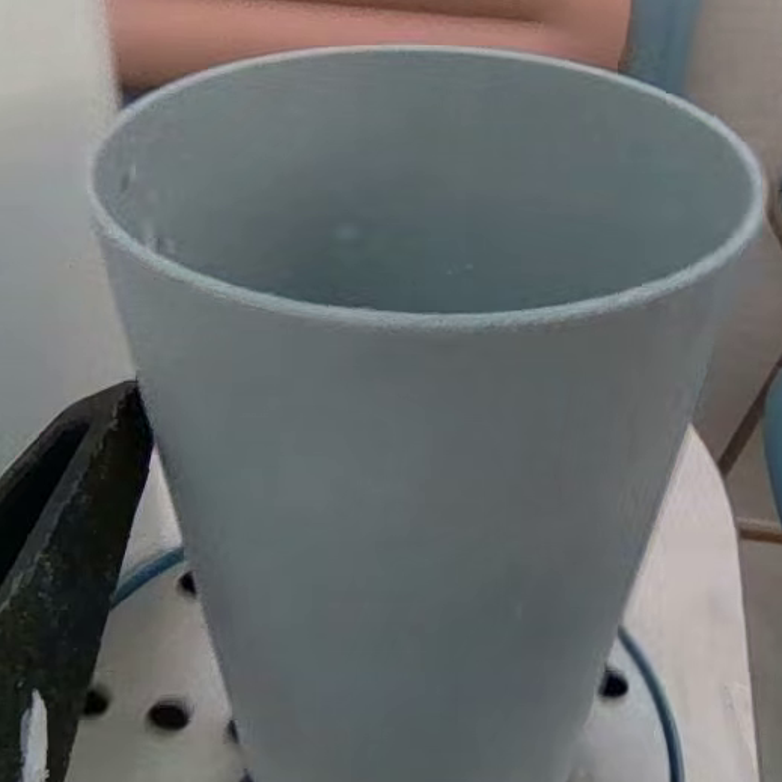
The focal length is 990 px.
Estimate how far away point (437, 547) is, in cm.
11.3
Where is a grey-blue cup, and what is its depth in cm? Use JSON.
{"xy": [428, 229], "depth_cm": 14.6}
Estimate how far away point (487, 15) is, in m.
0.932
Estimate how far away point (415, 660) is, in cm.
12.8
